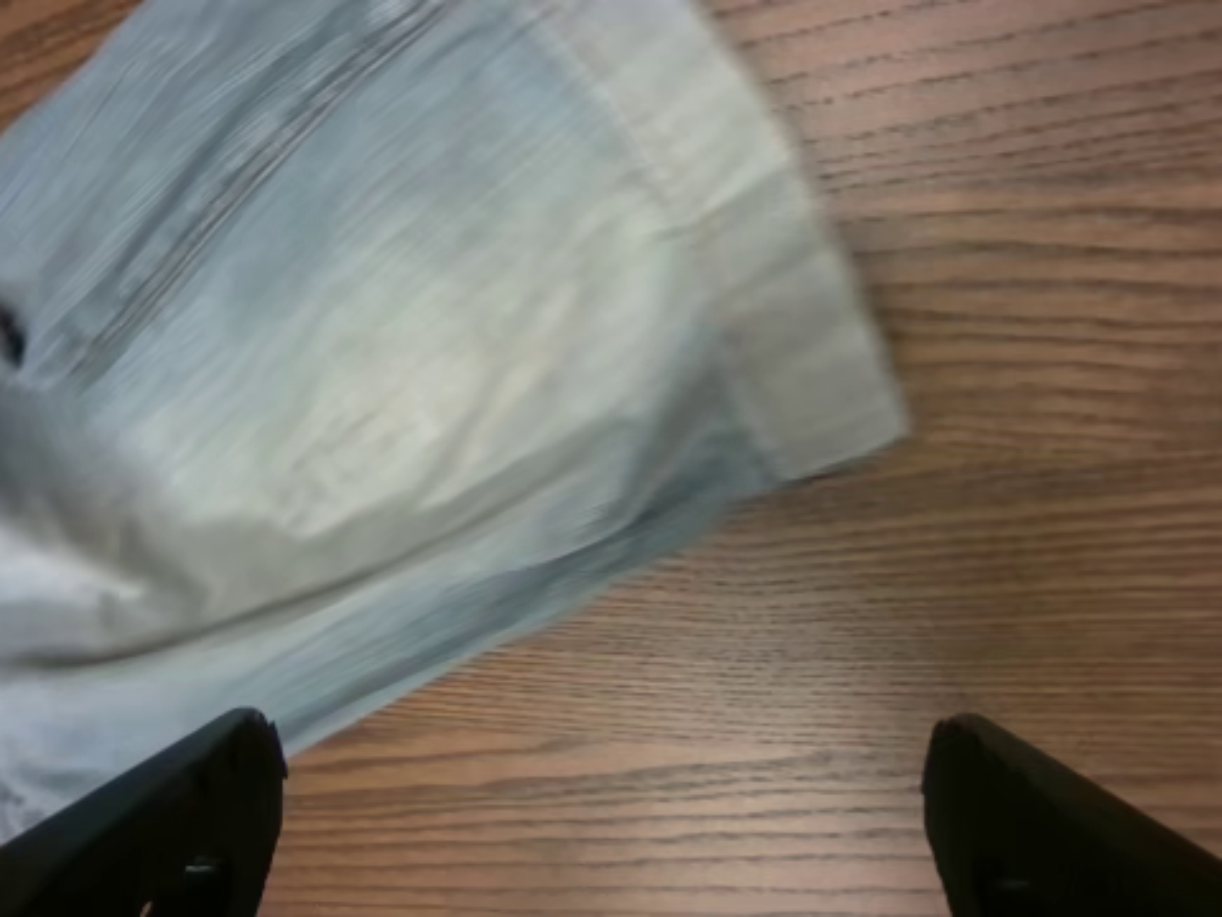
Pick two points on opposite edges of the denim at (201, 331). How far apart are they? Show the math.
Actual size ≈ 23.0 cm
Opposite edges: (73, 77), (388, 700)
Apparent size = √((388 - 73)² + (700 - 77)²) = 698 px
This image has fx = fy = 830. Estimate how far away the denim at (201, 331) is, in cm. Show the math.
Distance = focal length × actual size / apparent size = 830 × 23.0 / 698 = 27.3 cm
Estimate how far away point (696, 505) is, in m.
0.25
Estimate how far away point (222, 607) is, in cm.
29.6
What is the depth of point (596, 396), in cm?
24.6
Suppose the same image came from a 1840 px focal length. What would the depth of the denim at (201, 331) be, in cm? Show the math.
Distance = focal length × actual size / apparent size = 1840 × 23.0 / 698 = 60.6 cm
